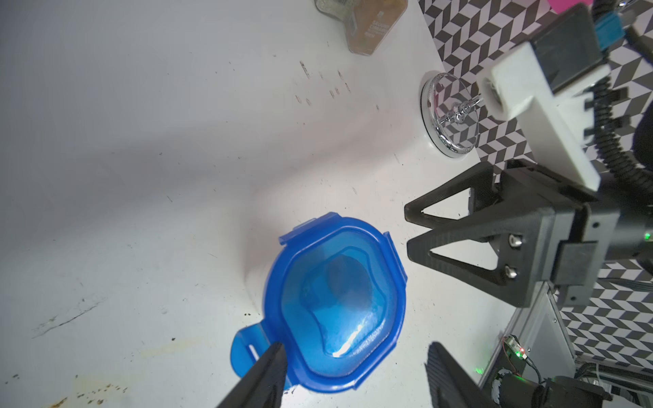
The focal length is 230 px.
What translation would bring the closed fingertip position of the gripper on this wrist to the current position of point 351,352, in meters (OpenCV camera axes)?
(0.002, 0.020, 0.033)

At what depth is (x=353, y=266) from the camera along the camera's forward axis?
137 mm

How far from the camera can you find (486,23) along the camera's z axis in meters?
0.46

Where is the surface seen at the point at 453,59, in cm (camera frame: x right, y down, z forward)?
(24.4, -34.4, 52.6)

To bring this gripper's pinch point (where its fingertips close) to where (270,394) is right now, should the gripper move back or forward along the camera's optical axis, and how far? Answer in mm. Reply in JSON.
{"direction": "back", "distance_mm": 21}

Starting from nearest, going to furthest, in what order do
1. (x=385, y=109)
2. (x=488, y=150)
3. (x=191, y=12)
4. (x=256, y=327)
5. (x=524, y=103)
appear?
(x=256, y=327) < (x=524, y=103) < (x=191, y=12) < (x=385, y=109) < (x=488, y=150)

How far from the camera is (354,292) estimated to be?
5.32 inches

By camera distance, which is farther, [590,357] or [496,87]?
[590,357]

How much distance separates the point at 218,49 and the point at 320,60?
0.416 ft

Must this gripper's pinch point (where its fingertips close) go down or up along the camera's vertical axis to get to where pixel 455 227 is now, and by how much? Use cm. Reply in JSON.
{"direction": "up", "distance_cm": 4.5}

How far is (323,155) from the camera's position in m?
0.30

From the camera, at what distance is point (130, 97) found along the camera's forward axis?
20.2 cm

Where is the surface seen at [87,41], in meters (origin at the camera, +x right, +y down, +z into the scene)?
(-0.217, -0.139, 0.192)

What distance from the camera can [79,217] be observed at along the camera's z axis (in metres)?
0.18

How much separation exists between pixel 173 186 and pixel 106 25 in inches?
5.47

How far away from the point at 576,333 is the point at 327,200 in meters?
0.75

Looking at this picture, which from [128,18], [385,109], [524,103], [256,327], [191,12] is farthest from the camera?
[385,109]

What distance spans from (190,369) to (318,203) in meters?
0.19

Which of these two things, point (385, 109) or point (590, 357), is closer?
point (385, 109)

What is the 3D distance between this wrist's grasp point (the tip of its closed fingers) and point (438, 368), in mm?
35

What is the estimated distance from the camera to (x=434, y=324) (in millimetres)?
364

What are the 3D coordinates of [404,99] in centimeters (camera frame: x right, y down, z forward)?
(10.0, -19.3, 39.5)

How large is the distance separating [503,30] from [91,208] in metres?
0.66

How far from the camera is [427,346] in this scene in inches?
13.74

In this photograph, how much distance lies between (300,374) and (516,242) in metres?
0.14

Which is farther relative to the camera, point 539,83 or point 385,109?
point 385,109

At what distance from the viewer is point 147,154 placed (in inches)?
8.01
